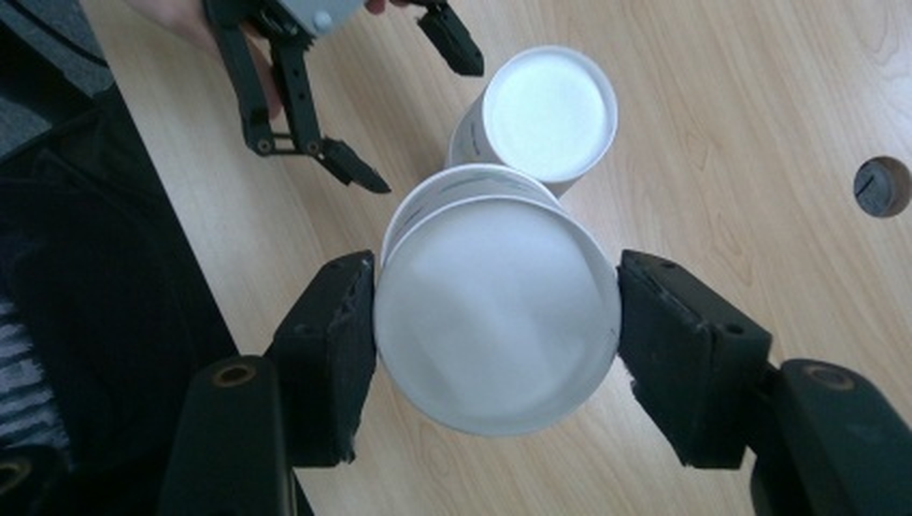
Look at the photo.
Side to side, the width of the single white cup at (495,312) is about 0.05 meters.
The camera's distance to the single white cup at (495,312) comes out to 0.09 meters.
